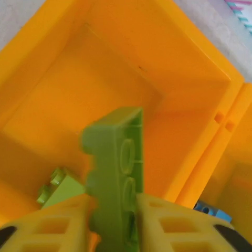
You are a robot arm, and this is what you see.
### The blue lego near <207, 209> and pixel <164, 164>: which of them is farther from the lens? Answer in a sentence.
The blue lego near <207, 209> is farther.

### Distance of the lime green lego near <115, 174> from camera < 48 mm?
no

### Compute the depth of pixel <113, 116> in camera coordinates. Tell me briefly.
Estimated at 78 mm.

### What is the direct line distance between pixel <201, 186> and the lime green lego near <115, 174>? Tell me briefly.
Looks like 81 mm.

### Kindly provide the distance between the blue lego near <207, 209> and pixel <185, 17>. Tell me briefly.
Roughly 168 mm.

### How far from pixel <174, 160> is pixel <32, 53>? Tell me briefly.
About 100 mm, straight-line.

### how far away is pixel <113, 116> from pixel <164, 164>
Tell me briefly.
Best guess: 71 mm.

### Estimate how far from the lens pixel <201, 186> is. Answer in a sentence.
It's 128 mm away.

